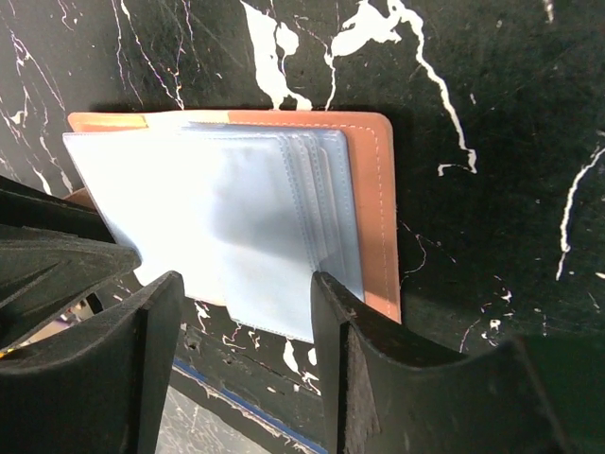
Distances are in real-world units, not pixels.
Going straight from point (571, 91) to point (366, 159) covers 5.0 cm.
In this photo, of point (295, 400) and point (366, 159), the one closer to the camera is point (366, 159).
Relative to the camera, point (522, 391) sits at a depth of 3.6 cm.
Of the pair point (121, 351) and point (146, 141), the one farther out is point (146, 141).
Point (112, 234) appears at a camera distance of 20.7 cm.
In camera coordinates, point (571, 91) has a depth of 9.4 cm.
